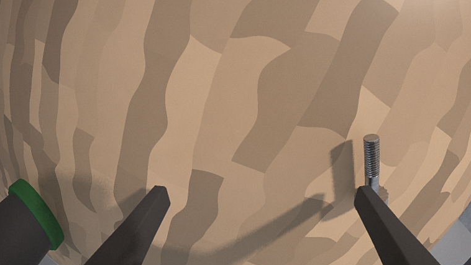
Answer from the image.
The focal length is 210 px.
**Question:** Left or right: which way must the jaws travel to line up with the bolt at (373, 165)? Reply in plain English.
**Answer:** To grasp the bolt at (373, 165), the jaws have to slide right.

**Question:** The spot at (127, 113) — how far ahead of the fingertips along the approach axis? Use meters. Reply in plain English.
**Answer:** Measured along the approach axis, the fingertips are short of the spot at (127, 113) by 0.015 m.

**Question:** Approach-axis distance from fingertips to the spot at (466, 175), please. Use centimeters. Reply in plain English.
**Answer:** For the fingertips to be even with the spot at (466, 175), the arm must advance 1.4 cm.

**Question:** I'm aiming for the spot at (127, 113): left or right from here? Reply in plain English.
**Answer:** Relative to my fingers, the spot at (127, 113) is on my left.

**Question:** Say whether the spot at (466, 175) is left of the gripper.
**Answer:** Nope

